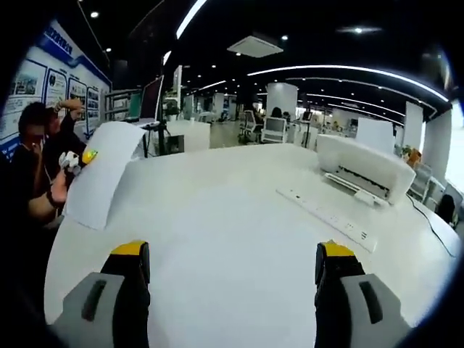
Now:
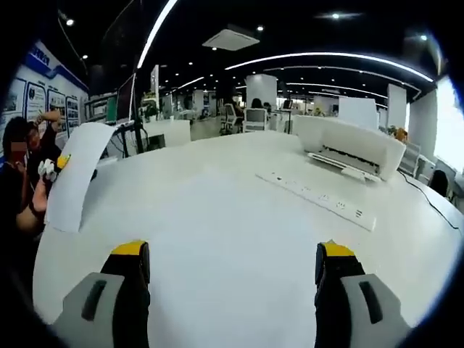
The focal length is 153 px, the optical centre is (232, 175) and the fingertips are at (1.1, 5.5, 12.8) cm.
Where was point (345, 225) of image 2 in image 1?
[350, 244]
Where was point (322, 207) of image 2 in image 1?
[333, 228]
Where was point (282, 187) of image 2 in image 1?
[297, 204]
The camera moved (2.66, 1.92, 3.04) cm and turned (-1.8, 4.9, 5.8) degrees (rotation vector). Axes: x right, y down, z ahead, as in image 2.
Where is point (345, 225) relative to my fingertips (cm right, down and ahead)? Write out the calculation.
Same point in image 1: (350, 244)
Lens distortion: too large to triangulate
Estimated depth ≈ 19.3 cm
Right of the camera ≈ 18.8 cm
Down from the camera ≈ 8.2 cm
From the fingertips = (right, down, depth) - fingertips = (18.8, 8.2, 19.3) - (1.1, 5.5, 12.8) = (17.7, 2.7, 6.5) cm
Would closing now pinch that exact spot? no
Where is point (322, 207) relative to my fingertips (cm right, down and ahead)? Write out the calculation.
Same point in image 1: (333, 228)
Lens distortion: too large to triangulate
Estimated depth ≈ 24.2 cm
Right of the camera ≈ 16.7 cm
Down from the camera ≈ 5.9 cm
From the fingertips = (right, down, depth) - fingertips = (16.7, 5.9, 24.2) - (1.1, 5.5, 12.8) = (15.6, 0.4, 11.4) cm
Would closing now pinch that exact spot? no
